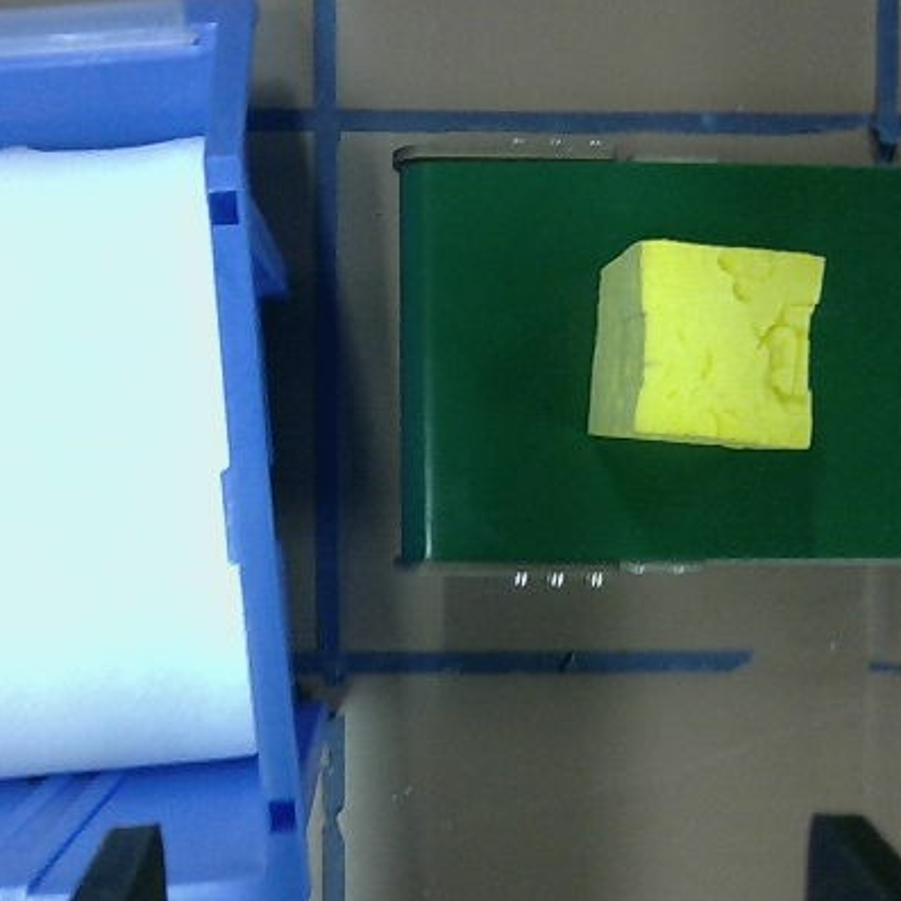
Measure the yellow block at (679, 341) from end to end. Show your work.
Actual size ≈ 7.2 cm
Opposite edges: (597, 335), (809, 352)
Size in pixels = √((809 - 597)² + (352 - 335)²) = 213 px
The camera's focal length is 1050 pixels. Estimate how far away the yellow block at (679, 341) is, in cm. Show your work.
Depth = focal length × actual size / size in pixels = 1050 × 7.2 / 213 = 35.5 cm
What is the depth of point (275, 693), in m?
0.326
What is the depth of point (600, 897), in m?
0.462
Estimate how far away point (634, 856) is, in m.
0.461
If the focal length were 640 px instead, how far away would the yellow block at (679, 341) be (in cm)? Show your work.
Depth = focal length × actual size / size in pixels = 640 × 7.2 / 213 = 21.6 cm
